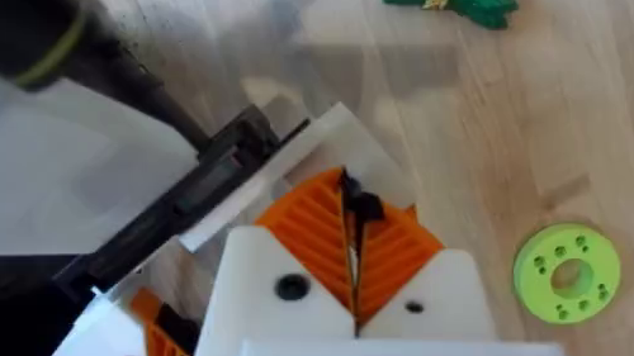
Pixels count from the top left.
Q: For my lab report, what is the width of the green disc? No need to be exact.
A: 9 cm
